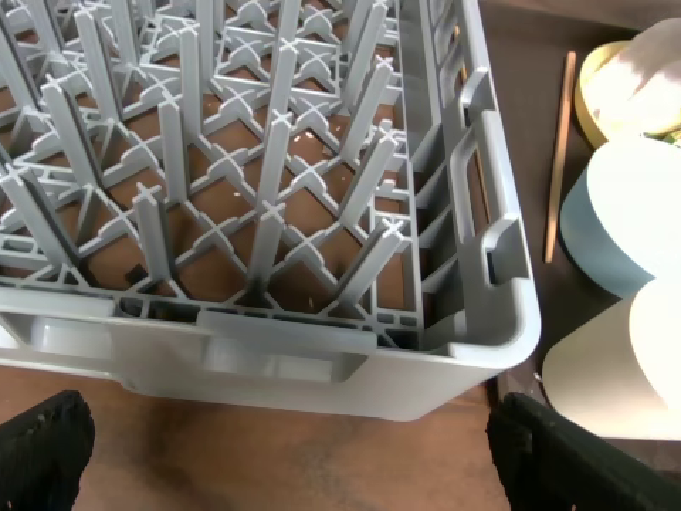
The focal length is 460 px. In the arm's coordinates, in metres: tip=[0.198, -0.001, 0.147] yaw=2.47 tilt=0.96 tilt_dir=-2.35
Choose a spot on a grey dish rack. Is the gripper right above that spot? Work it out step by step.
Grey dish rack: pixel (223, 229)
Where the gripper would land: (234, 468)
Offset right in the picture ≈ -0.016 m
Offset up in the picture ≈ 0.126 m
Picture right, in the arm's axes = (cos(yaw), sin(yaw)) = (cos(2.47), sin(2.47)) = (-0.783, 0.622)
Picture up, in the arm's axes = (-sin(yaw), cos(yaw)) = (-0.622, -0.783)
Move = offset right × picture right + offset up × picture up = -0.016 × (-0.783, 0.622) + 0.126 × (-0.622, -0.783) = (-0.066, -0.109) m
Target = tip + move = (0.198, -0.001) + (-0.066, -0.109) = (0.132, -0.110) m
Length of the move = √((-0.066)² + (-0.109)²) = 0.127 m
Lined up (within 0.02 m)? 0.127 ≥ 0.02, so no
